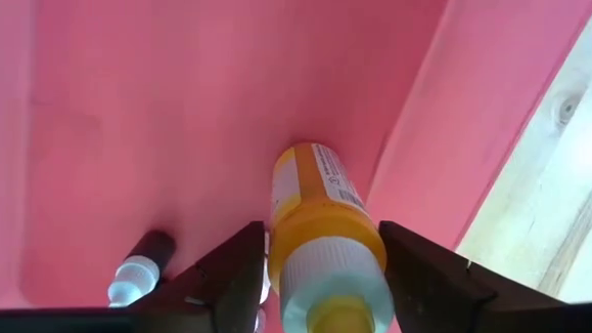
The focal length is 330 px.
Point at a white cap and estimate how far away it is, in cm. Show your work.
Position in the image: (331, 267)
Edges: (281, 303), (385, 282)
Size in pixels = sqrt((385 - 281)^2 + (303 - 282)^2) = 106 px
Physical size: about 2.5 cm
Distance = focal length * physical size / size in pixels = 330 * 2.5 / 106 = 7.8 cm
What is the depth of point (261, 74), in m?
0.149
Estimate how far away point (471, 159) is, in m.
0.170
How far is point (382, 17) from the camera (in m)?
0.143
